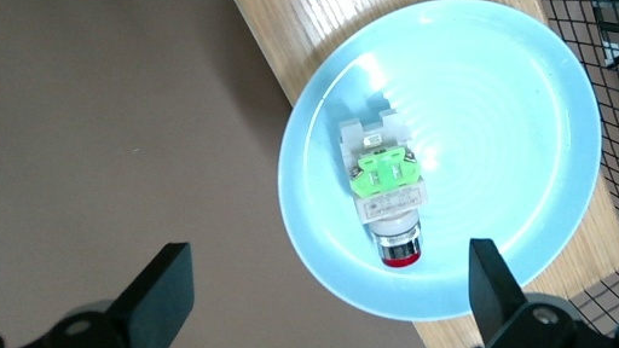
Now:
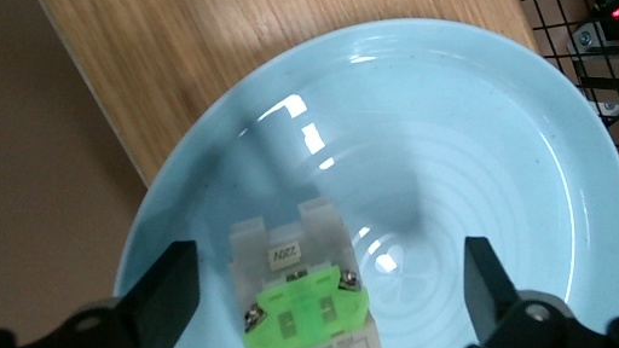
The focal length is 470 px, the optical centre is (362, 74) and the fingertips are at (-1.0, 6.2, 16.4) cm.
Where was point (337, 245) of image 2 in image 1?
[402, 136]
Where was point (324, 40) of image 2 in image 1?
[397, 13]
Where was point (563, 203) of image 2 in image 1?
[554, 120]
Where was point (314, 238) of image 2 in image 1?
[389, 132]
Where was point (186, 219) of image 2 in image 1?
[315, 117]
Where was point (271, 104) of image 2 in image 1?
[364, 51]
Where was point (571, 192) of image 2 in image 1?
[559, 113]
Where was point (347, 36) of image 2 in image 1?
[412, 10]
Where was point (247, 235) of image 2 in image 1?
[351, 128]
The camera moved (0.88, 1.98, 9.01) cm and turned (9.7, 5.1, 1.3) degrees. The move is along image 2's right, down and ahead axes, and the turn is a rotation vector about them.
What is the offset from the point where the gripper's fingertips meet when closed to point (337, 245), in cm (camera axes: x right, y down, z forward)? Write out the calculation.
In image 1: (402, 136)
Lens distortion: small
Corrected for the turn = (402, 136) rotated by (-9.7, -5.1, -1.3) degrees = (363, 219)
Shift in x = 363 - 337 = 26 px
Pixels from centre = 363 - 362 = 1 px
Depth = (focal length * move right - pixels from centre * move ahead) / shift = (470 * 0.88 - 1 * 9.01) / 26 = (413.6 - 9.01) / 26 = 404.59 / 26 = 15.6 cm
Right of the camera = (x - centre x) * depth / focal length = (337 - 362) * 15.6 / 470 = -0.8 cm
Down from the camera = (y - centre y) * depth / focal length = (245 - 74) * 15.6 / 470 = 5.7 cm
From the fingertips = (right, down, depth) - fingertips = (-0.8, 5.7, 15.6) - (-1.0, 6.2, 16.4) = (0.2, -0.5, -0.8) cm
Between the fingers? yes
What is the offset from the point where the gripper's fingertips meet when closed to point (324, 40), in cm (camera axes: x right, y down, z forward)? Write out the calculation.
In image 1: (397, 13)
Lens distortion: small
Corrected for the turn = (397, 13) rotated by (-9.7, -5.1, -1.3) degrees = (354, 93)
Shift in y = 93 - 40 = 53 px
Pixels from centre = 93 - 74 = 19 px
Depth = (focal length * move down - pixels from centre * move ahead) / shift = (470 * 1.98 - 19 * 9.01) / 53 = (930.6 - 171.19) / 53 = 759.41 / 53 = 14.3 cm
Right of the camera = (x - centre x) * depth / focal length = (324 - 362) * 14.3 / 470 = -1.2 cm
Down from the camera = (y - centre y) * depth / focal length = (40 - 74) * 14.3 / 470 = -1.0 cm
From the fingertips = (right, down, depth) - fingertips = (-1.2, -1.0, 14.3) - (-1.0, 6.2, 16.4) = (-0.2, -7.2, -2.1) cm
Between the fingers? no
